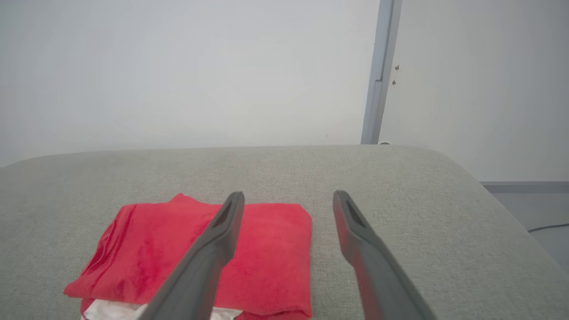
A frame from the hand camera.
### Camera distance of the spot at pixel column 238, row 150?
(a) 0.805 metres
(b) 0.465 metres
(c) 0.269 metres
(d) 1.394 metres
b

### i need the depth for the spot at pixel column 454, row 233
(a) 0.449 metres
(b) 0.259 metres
b

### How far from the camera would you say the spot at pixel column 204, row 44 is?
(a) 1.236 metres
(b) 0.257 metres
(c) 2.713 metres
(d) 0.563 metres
d

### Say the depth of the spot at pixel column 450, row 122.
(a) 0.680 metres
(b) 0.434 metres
a

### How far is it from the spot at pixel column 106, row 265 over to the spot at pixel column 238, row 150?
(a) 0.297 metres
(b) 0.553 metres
a

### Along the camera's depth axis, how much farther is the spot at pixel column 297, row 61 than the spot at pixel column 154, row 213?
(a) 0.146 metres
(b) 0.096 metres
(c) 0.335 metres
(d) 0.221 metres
c

